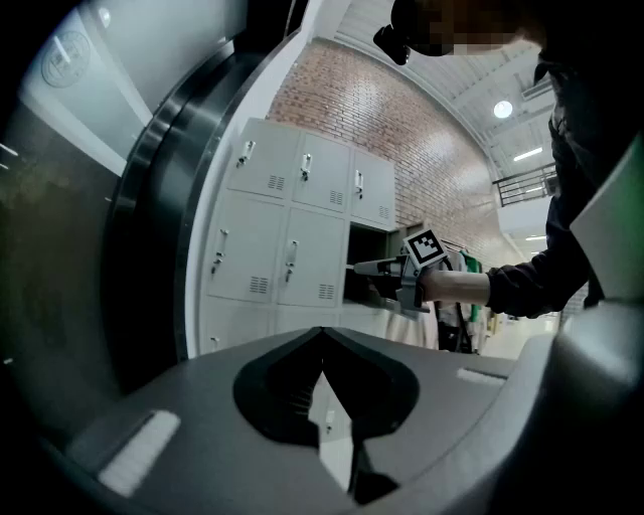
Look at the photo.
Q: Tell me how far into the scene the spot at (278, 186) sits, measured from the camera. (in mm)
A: 662 mm.
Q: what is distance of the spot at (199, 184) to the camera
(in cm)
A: 41.7 cm.
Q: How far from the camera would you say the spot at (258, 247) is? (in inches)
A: 24.4 in.
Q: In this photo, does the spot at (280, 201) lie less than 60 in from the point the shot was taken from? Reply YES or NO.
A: YES.
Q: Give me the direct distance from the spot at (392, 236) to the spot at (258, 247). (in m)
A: 0.710 m.
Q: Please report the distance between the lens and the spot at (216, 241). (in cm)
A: 57.2 cm.
